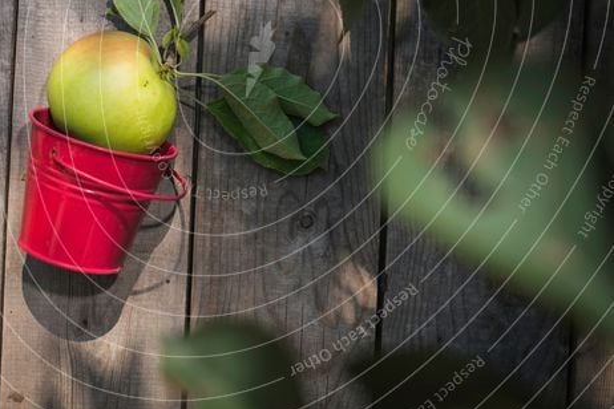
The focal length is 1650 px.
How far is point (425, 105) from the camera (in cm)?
92.6
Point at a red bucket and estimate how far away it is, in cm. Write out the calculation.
Position in the image: (87, 198)
Opposite edges: (23, 221), (173, 169)
Span in the image = √((173 − 23)² + (221 − 169)²) = 159 px
Physical span ≈ 8.3 cm
Distance from the camera = focal length × physical span ÷ span in the image = 1650 × 8.3 ÷ 159 = 86.1 cm
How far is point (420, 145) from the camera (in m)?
0.927
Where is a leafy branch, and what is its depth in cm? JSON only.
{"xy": [243, 92], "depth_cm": 89.7}
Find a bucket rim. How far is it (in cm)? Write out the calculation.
Position in the image: (92, 146)
Opposite edges: (28, 118), (174, 160)
Span in the image = √((174 − 28)² + (160 − 118)²) = 152 px
Physical span ≈ 8.1 cm
Distance from the camera = focal length × physical span ÷ span in the image = 1650 × 8.1 ÷ 152 = 87.9 cm
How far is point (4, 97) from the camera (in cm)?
91.4
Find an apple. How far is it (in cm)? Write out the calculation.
Position in the image: (112, 93)
Opposite edges: (57, 57), (169, 132)
Span in the image = √((169 − 57)² + (132 − 57)²) = 135 px
Physical span ≈ 7.0 cm
Distance from the camera = focal length × physical span ÷ span in the image = 1650 × 7.0 ÷ 135 = 85.6 cm
